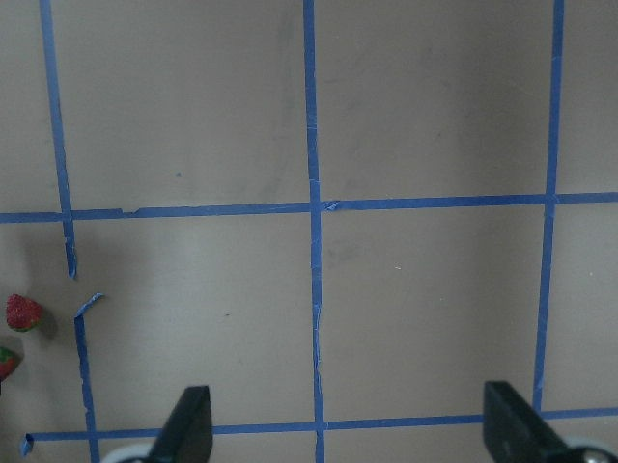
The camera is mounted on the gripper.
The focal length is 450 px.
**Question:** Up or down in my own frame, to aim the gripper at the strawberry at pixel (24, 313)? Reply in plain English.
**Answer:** In the gripper's frame, pointing straight at the strawberry at pixel (24, 313) requires the gripper to move down.

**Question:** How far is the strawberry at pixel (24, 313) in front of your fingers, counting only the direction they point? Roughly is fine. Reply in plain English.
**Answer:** Projected onto the approach axis, the distance from the fingertips to the strawberry at pixel (24, 313) comes to 0.26 m.

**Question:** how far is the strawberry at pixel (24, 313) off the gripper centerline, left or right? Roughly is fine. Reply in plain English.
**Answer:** Compared with the fingertips, the strawberry at pixel (24, 313) sits off to the side by 0.29 m to the left.

